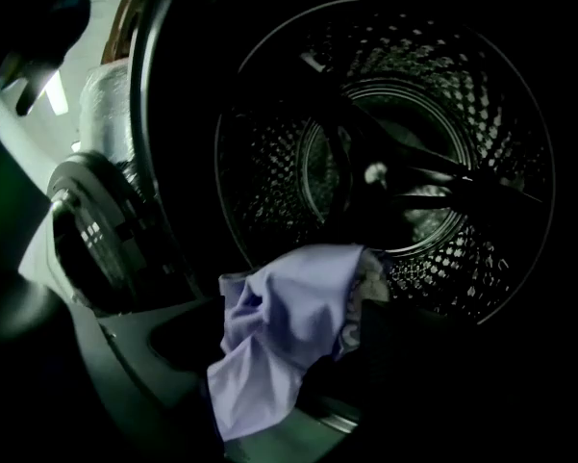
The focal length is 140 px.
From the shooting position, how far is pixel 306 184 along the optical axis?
0.522 m

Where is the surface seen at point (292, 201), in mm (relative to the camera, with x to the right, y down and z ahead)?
(13, -105, 501)

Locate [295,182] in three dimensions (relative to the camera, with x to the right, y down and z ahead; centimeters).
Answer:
(2.4, -17.6, 50.4)

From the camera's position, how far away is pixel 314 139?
429 millimetres

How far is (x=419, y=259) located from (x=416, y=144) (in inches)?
12.16

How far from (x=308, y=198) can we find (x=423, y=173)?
1.249 ft

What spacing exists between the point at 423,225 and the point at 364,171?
0.239 meters

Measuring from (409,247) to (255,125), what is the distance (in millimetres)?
545

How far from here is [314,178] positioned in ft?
1.640

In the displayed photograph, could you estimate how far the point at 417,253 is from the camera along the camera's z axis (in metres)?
0.349

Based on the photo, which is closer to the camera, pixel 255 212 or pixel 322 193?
pixel 255 212

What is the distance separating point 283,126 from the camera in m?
0.343

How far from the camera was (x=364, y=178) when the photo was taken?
1.319 ft

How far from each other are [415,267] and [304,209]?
0.412 meters

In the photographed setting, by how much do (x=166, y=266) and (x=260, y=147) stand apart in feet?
1.083

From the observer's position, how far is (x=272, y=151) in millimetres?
375

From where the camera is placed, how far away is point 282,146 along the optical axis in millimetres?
393

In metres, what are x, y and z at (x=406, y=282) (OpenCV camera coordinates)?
(0.302, 0.133, 0.302)

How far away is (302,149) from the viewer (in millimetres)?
461
